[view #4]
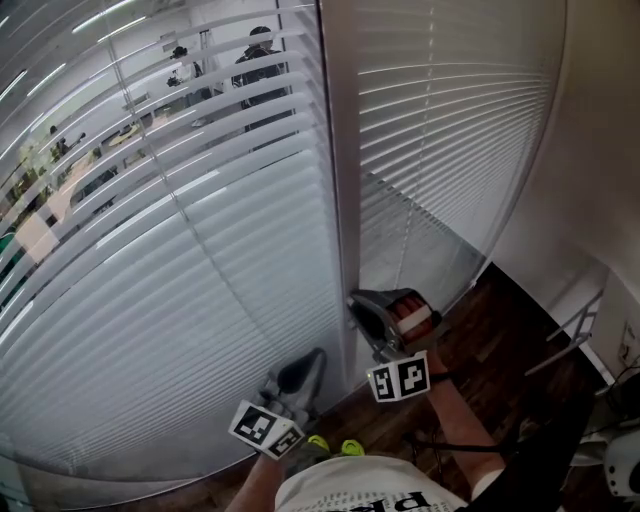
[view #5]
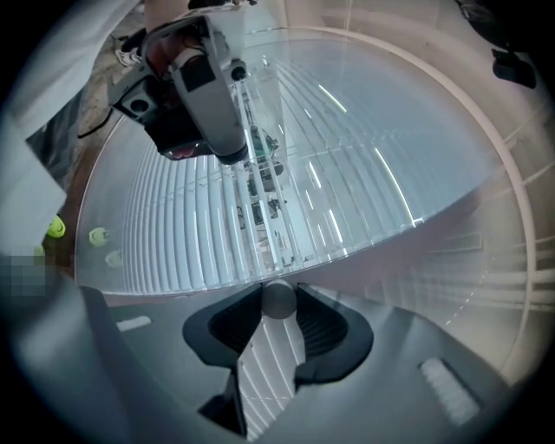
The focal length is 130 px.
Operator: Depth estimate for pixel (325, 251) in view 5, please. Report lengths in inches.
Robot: I'd say 5.6 inches.
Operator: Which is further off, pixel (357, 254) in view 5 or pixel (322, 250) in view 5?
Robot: Pixel (322, 250) in view 5, by depth.
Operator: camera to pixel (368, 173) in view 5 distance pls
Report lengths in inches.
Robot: Roughly 6.3 inches.
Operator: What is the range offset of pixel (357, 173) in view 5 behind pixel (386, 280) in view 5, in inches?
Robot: It's 2.0 inches deeper.
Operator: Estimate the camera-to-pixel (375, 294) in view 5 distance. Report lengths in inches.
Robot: Depth: 4.3 inches.
